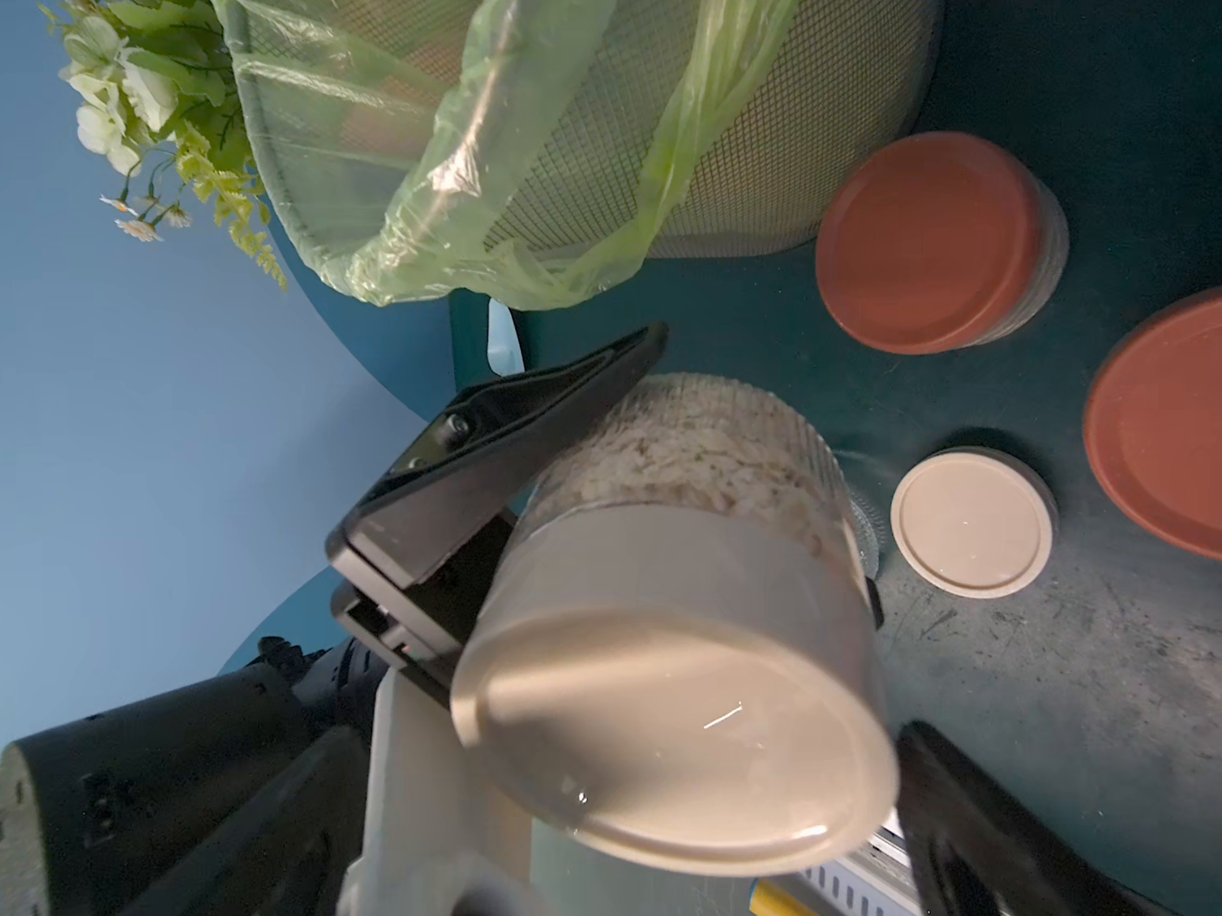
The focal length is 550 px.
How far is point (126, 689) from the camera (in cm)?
59.6
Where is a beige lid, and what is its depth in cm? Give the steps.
Pixel: (972, 513)
Opposite edges: (954, 594), (990, 450)
Size in pixels = √((990 − 954)² + (594 − 450)²) = 148 px
Physical size ≈ 8.3 cm
Distance from the camera = focal length × physical size ÷ size in pixels = 550 × 8.3 ÷ 148 = 30.8 cm
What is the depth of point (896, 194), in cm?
22.6
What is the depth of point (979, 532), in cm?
31.1
